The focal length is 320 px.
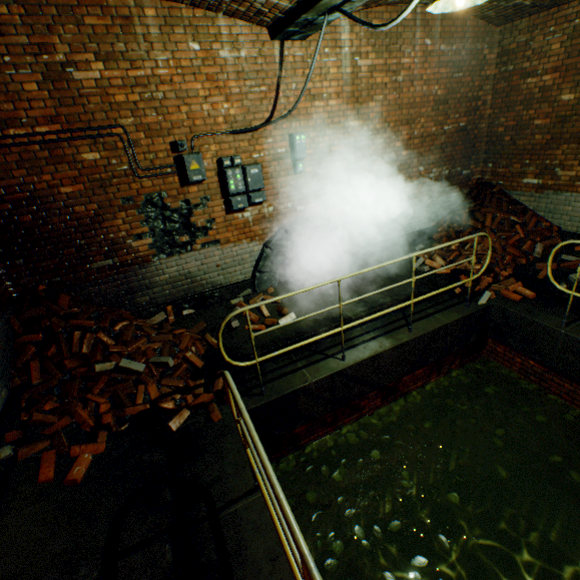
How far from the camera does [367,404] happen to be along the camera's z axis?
5.14 m

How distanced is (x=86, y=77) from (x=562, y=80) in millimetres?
7630

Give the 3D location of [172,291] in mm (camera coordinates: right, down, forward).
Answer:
(-1977, 16, 5455)

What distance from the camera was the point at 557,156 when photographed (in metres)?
5.95

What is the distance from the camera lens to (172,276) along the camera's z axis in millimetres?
5368

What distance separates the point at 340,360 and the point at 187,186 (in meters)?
3.50

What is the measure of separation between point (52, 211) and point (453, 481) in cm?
908

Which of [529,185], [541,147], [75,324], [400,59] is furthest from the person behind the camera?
[529,185]

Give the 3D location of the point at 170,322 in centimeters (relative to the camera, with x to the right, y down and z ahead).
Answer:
(-198, 53, 537)

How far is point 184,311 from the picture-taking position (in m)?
5.52

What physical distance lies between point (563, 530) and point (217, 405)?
257 inches

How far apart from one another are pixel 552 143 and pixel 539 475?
614cm

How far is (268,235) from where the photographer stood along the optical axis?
19.1ft

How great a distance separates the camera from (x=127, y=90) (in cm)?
424

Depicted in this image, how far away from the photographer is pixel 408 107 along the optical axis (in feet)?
19.9

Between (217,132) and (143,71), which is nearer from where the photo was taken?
(143,71)

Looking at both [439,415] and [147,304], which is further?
[439,415]

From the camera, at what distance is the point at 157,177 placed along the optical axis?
4.75 m

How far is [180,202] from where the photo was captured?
500 centimetres

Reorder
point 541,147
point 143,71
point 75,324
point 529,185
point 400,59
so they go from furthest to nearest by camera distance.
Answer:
point 529,185 → point 541,147 → point 400,59 → point 75,324 → point 143,71

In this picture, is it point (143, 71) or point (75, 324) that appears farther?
point (75, 324)

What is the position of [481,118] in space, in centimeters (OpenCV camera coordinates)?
(420, -376, 690)

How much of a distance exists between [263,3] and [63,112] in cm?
285
